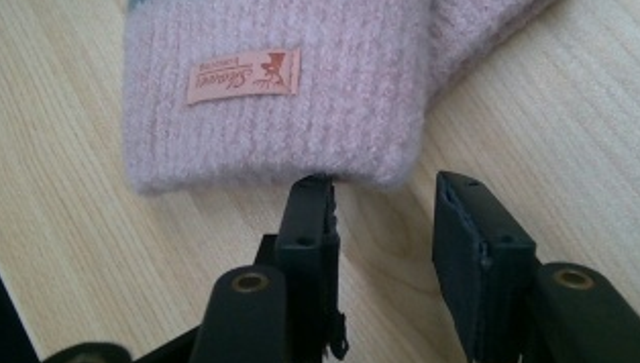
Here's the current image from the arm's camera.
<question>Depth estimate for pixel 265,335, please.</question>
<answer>2.3 inches.</answer>
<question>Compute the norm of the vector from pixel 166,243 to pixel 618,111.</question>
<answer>5.2 inches.</answer>
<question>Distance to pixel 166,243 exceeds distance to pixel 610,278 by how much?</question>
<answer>1.2 inches.</answer>
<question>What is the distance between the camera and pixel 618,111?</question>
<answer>4.3 inches.</answer>
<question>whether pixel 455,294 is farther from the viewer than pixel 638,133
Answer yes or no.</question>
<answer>No.</answer>
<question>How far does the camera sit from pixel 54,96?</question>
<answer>6.0 inches.</answer>
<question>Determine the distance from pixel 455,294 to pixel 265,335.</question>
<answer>1.6 inches.</answer>
